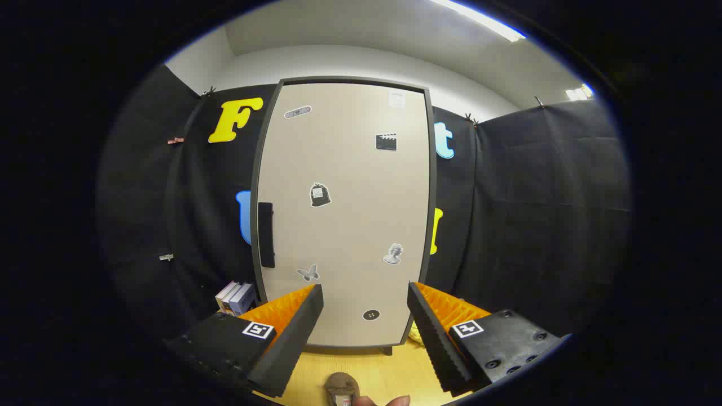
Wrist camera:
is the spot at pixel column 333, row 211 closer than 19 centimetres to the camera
No
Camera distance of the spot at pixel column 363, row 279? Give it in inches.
14.1 inches
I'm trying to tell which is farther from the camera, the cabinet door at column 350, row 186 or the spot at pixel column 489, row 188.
The spot at pixel column 489, row 188
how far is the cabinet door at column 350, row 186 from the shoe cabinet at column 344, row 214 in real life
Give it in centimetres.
6.2 centimetres
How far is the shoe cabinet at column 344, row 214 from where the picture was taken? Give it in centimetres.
34.4 centimetres
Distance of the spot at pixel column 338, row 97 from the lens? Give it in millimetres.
328 millimetres
